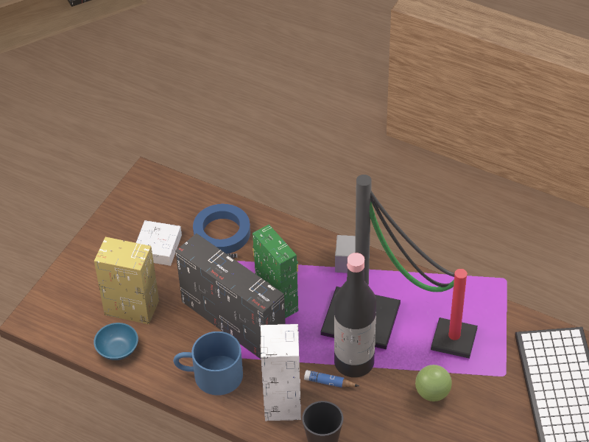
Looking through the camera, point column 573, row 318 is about 3.90 m away.
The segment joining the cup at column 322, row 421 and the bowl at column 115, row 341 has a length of 0.44 m.
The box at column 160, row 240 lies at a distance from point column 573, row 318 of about 1.41 m.
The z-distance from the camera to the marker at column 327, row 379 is 2.72 m.
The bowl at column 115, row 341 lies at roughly 2.81 m from the camera.
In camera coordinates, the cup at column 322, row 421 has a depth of 2.65 m.
